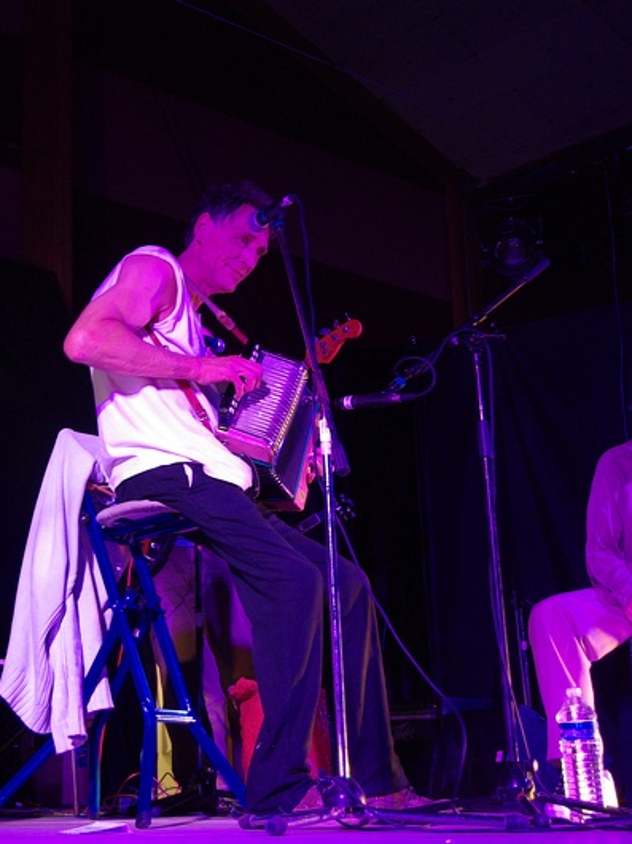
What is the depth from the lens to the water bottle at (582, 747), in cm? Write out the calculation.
Edge pixels: (569, 688), (592, 805)
True size parallel to the image plane ≈ 27.9 cm
Apparent size = √((592 - 569)² + (805 - 688)²) = 119 px
Focal length ≈ 1510 px
Distance = focal length × true size / apparent size = 1510 × 27.9 / 119 = 354.0 cm
